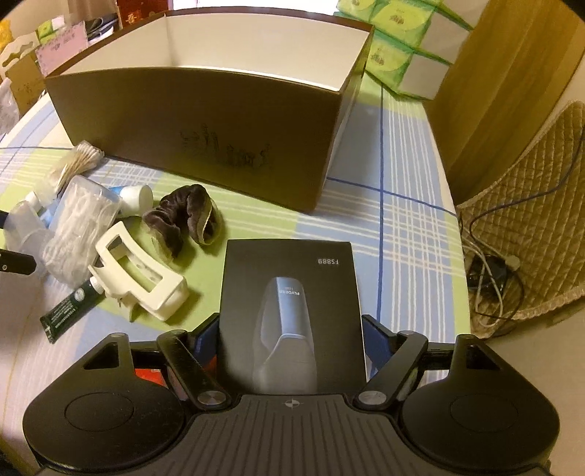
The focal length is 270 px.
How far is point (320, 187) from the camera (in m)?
0.210
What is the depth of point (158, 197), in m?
0.238
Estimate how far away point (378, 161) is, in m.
0.283
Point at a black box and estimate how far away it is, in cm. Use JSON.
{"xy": [291, 336], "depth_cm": 11.6}
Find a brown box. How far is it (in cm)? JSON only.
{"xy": [238, 98], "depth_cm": 16.2}
